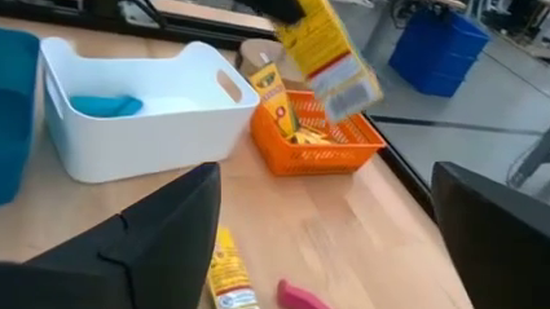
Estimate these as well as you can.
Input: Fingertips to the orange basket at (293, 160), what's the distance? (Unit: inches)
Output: 14.6 in.
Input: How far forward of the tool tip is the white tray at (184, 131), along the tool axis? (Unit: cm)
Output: 27.2 cm.
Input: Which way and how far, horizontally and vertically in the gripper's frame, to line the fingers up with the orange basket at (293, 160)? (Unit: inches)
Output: 0.1 in to the left, then 6.7 in down.
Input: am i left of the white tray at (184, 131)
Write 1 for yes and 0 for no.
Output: 0
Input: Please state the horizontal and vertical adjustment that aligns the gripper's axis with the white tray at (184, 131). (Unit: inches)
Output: 4.3 in to the left, then 4.3 in down.
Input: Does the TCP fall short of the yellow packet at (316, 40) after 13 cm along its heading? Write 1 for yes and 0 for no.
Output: 1
